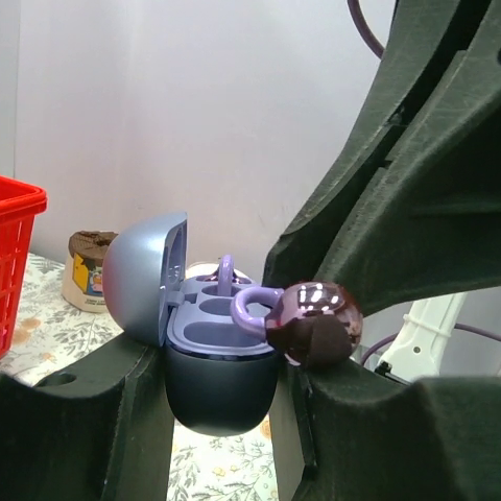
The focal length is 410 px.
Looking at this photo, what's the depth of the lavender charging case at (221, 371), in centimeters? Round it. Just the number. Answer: 9
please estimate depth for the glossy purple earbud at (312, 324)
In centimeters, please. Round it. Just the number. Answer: 8
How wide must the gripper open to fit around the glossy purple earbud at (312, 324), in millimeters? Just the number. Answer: 17
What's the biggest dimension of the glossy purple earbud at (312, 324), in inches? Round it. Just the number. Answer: 1
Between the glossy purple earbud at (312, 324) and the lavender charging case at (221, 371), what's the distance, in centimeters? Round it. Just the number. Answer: 2
